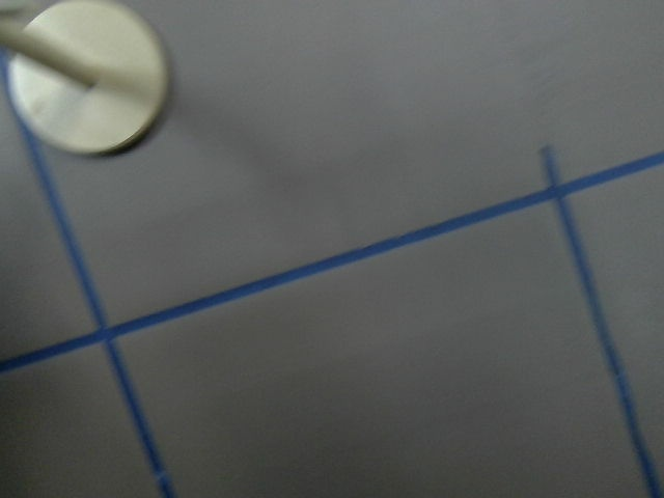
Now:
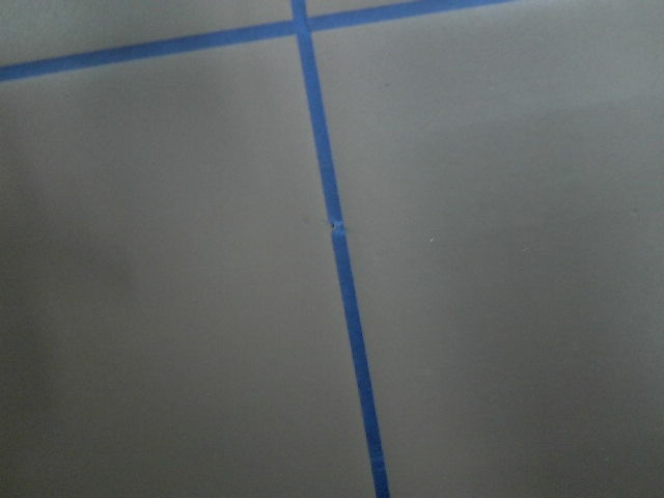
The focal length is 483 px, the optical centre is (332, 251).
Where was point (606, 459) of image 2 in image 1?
out of view
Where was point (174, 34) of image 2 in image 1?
[13, 355]
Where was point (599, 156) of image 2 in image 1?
[352, 400]
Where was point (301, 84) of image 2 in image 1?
[111, 378]
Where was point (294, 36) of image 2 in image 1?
[99, 343]
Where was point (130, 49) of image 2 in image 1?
out of view
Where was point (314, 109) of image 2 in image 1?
[124, 395]
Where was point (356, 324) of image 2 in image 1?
out of view
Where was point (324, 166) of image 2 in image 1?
[138, 436]
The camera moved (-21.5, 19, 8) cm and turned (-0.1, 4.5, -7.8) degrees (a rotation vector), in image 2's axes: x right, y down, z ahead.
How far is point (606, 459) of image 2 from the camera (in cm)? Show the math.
In image 1: out of view, so can't triangulate
Depth by eye ~ 34.5 cm
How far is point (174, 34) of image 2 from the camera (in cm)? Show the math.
In image 1: (13, 355)
Lens distortion: small
Corrected for the turn = (13, 355) rotated by (0.1, -4.5, 7.8) degrees = (-56, 311)
Parallax in y = 311 - 34 = 277 px
Pixels from centre = 311 - 251 = 60 px
Depth = (focal length * move down - pixels from centre * move ahead) / parallax = (483 * 19 - 60 * 8) / 277 = (9177 - 480) / 277 = 8697 / 277 = 31.4 cm
